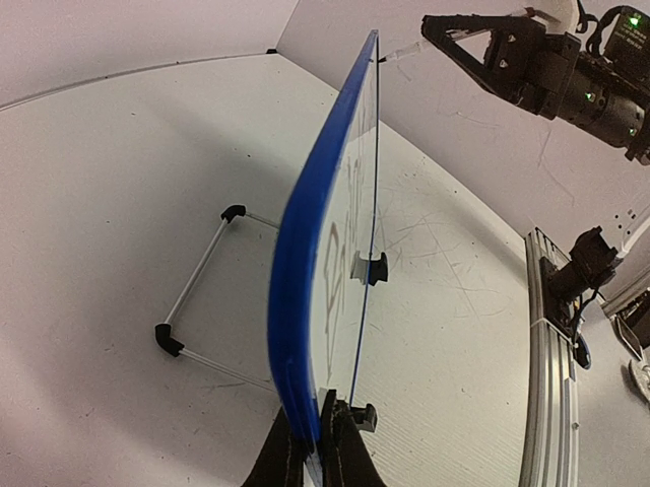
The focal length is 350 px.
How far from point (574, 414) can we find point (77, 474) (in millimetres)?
550

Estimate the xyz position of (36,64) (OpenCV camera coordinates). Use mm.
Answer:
(-357, -220, 300)

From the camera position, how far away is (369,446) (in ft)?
0.771

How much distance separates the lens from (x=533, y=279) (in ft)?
1.821

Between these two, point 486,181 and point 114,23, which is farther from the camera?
point 486,181

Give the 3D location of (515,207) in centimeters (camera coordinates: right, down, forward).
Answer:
(44.1, -6.6, 68.0)

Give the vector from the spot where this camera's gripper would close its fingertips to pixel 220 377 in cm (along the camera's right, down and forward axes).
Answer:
(-6.8, 4.8, 13.2)

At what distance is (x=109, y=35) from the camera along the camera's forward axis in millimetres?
373

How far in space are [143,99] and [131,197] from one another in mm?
190

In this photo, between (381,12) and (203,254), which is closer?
(203,254)

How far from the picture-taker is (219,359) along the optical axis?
0.234 metres

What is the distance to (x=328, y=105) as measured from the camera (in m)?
0.643

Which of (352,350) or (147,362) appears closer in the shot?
(147,362)

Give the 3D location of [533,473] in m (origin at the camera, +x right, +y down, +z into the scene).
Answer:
(0.236, 0.257, 0.263)

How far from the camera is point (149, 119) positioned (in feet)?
1.232

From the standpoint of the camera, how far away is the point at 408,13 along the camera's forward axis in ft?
1.992

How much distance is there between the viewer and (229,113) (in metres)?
0.464

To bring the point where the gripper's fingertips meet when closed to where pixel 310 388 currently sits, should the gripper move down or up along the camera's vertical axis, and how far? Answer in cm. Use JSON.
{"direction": "up", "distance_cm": 2.4}

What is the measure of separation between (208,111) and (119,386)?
374mm

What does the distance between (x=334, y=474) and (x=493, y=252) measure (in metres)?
0.579

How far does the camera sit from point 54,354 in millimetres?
175

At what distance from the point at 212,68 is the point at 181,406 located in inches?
21.24

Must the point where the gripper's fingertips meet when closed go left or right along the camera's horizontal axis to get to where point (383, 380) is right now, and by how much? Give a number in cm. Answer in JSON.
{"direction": "right", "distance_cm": 5.9}

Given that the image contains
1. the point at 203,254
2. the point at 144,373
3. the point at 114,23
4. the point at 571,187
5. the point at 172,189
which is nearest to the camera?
the point at 144,373

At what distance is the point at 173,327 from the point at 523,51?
1.064 feet

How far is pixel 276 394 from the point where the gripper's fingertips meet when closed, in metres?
0.159

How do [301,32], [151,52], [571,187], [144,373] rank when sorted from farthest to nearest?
[301,32], [571,187], [151,52], [144,373]
